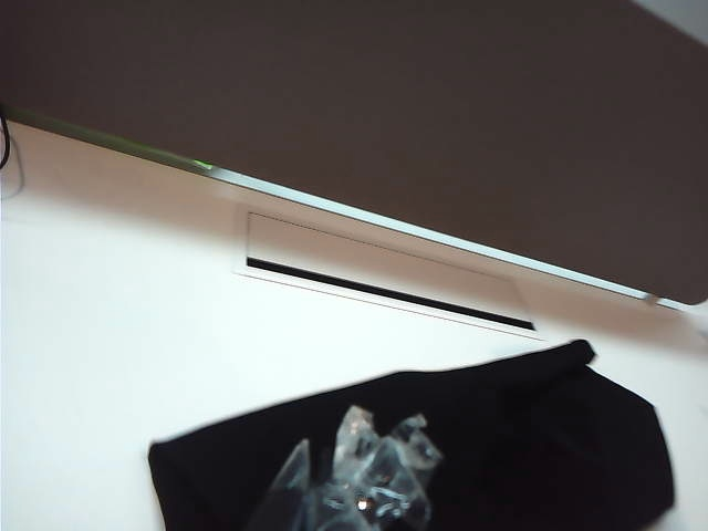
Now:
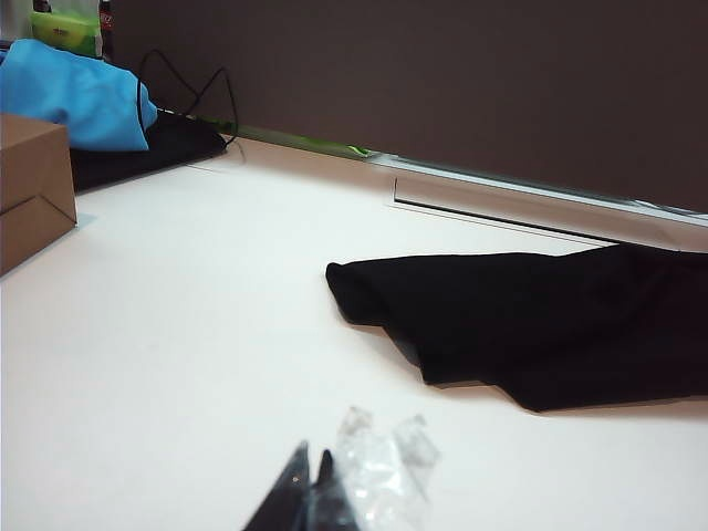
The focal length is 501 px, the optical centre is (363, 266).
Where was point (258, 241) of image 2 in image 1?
[44, 390]
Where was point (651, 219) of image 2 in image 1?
[505, 265]
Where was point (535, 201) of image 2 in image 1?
[403, 244]
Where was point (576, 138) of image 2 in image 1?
[453, 181]
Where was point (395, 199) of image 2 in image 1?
[248, 260]
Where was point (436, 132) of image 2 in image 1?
[301, 152]
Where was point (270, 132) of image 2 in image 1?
[66, 116]
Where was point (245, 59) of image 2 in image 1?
[24, 13]
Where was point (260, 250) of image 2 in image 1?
[48, 413]
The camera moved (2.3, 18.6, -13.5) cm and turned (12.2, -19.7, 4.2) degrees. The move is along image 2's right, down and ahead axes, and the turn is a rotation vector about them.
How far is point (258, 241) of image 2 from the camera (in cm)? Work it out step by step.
In image 1: (44, 390)
Lens distortion: small
Corrected for the turn = (44, 390) rotated by (-12.2, 19.7, -4.2) degrees = (248, 501)
Shift in y = 501 − 241 = 260 px
Pixels from centre = 501 − 266 = 235 px
Depth = (focal length × move down − pixels from centre × move ahead) / shift = (501 × 18.6 − 235 × (-13.5)) / 260 = (9318.6 − (-3172.5)) / 260 = 12491.1 / 260 = 48.0 cm
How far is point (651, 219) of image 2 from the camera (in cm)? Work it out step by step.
In image 1: (505, 265)
Lens distortion: small
Corrected for the turn = (505, 265) rotated by (-12.2, 19.7, -4.2) degrees = (731, 364)
Shift in y = 364 − 219 = 145 px
Pixels from centre = 364 − 266 = 98 px
Depth = (focal length × move down − pixels from centre × move ahead) / shift = (501 × 18.6 − 98 × (-13.5)) / 145 = (9318.6 − (-1323)) / 145 = 10641.6 / 145 = 73.4 cm
